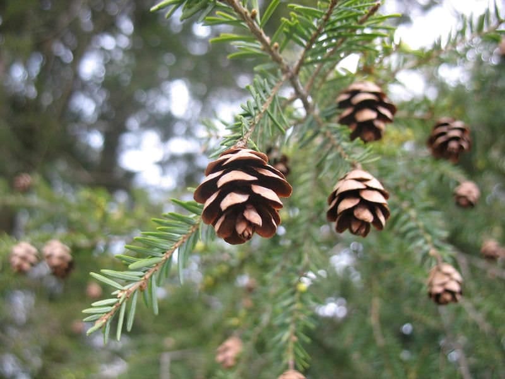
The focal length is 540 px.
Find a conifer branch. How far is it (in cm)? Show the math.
Location: (143, 279)
Edges: (89, 333), (199, 223)
Apparent size = sqrt((199 - 89)^2 + (333 - 223)^2) = 156 px
Physical size ≈ 3.3 cm
Depth = focal length * physical size / apparent size = 540 * 3.3 / 156 = 11.4 cm
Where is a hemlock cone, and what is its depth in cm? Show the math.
Location: (242, 196)
Edges: (241, 148), (242, 242)
Apparent size = sqrt((242 - 241)^2 + (242 - 148)^2) = 94 px
Physical size ≈ 1.8 cm
Depth = focal length * physical size / apparent size = 540 * 1.8 / 94 = 10.3 cm
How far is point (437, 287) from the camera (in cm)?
13.9
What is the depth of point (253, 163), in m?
0.105
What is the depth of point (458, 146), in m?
0.156
